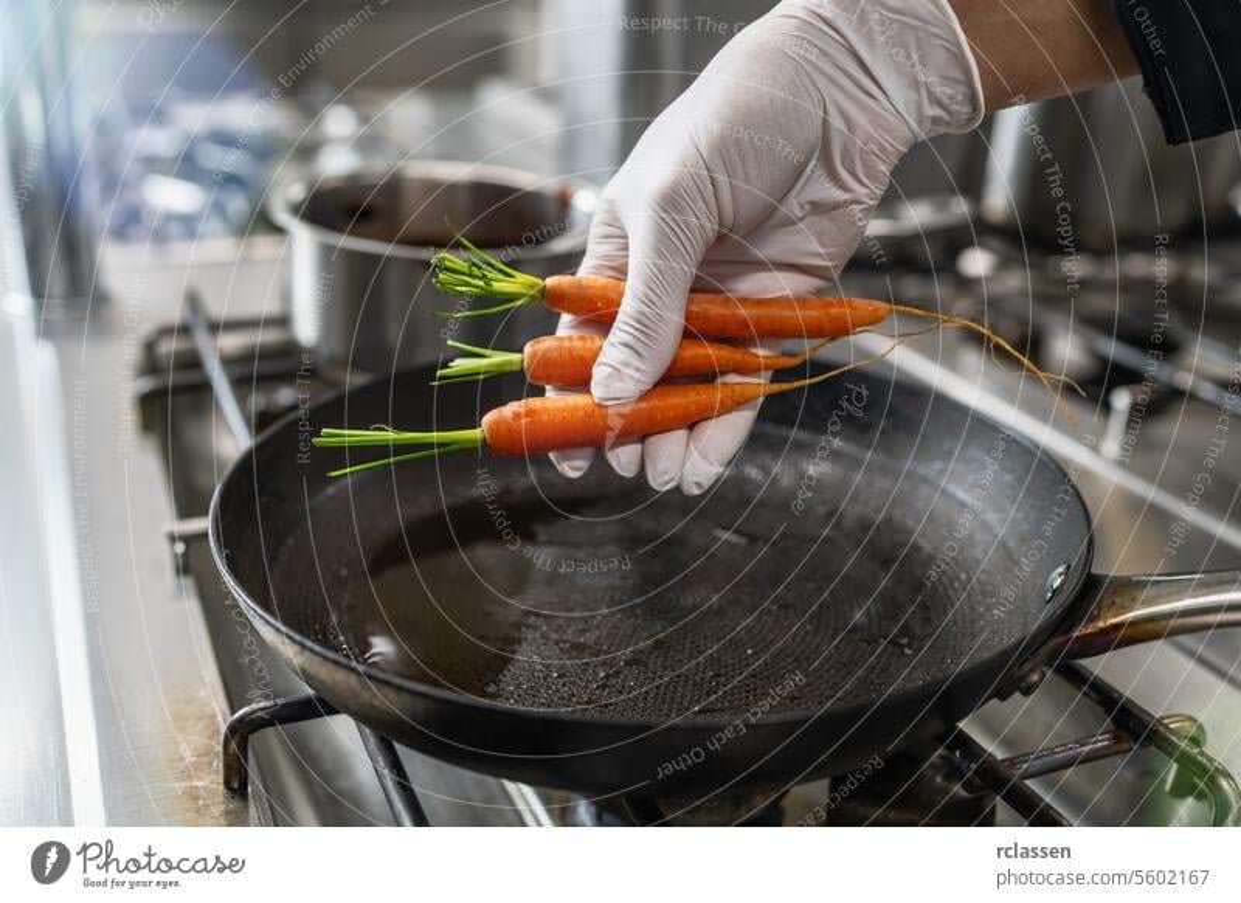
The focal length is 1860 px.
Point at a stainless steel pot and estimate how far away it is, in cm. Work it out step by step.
Pixel: (399, 247)
Endpoints: (290, 290), (591, 210)
Apparent span = √((591 - 290)² + (290 - 210)²) = 311 px
True span ≈ 18.5 cm
Depth = focal length · true span / apparent span = 1860 · 18.5 / 311 = 110.6 cm
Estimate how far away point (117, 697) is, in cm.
88.0
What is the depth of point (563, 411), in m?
0.898
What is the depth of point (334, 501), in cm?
95.1
